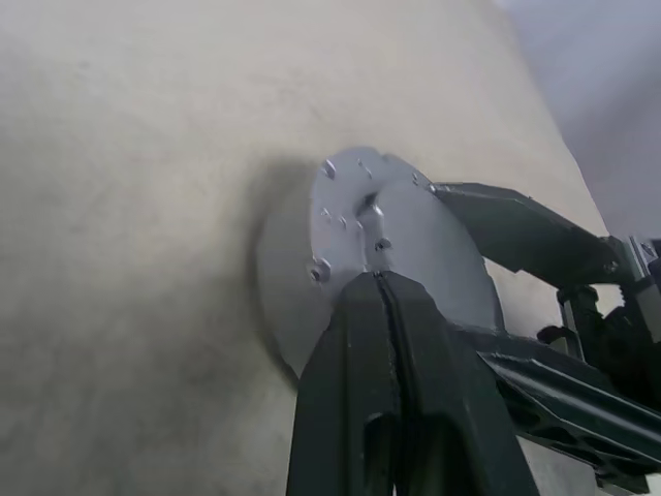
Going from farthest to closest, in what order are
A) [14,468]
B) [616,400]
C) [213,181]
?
[213,181]
[616,400]
[14,468]

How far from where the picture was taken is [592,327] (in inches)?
5.63

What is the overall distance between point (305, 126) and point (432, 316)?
12.6 centimetres

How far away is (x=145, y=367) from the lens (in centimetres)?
9.7

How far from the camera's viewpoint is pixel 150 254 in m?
0.11

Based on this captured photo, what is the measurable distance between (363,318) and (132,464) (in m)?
0.06

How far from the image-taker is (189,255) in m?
0.12

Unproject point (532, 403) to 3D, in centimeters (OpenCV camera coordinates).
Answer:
(4.6, 3.5, 9.1)

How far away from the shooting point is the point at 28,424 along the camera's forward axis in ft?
0.26

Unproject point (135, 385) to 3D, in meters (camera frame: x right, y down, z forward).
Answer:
(-0.045, 0.032, 0.094)

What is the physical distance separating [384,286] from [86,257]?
0.235ft

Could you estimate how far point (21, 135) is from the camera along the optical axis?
98mm

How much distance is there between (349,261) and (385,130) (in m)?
0.14

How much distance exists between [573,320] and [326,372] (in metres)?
0.12

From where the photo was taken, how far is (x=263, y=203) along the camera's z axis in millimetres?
143

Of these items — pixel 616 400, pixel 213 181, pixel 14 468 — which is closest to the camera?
pixel 14 468

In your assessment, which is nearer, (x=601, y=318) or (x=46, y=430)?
(x=46, y=430)

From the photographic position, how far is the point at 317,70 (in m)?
0.20

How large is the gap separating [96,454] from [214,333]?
0.04m

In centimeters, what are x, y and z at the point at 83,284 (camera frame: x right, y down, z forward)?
(-5.9, 0.8, 9.5)

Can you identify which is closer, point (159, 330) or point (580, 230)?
point (159, 330)

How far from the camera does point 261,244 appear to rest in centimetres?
12.3

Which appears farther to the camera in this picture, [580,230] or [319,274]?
[580,230]
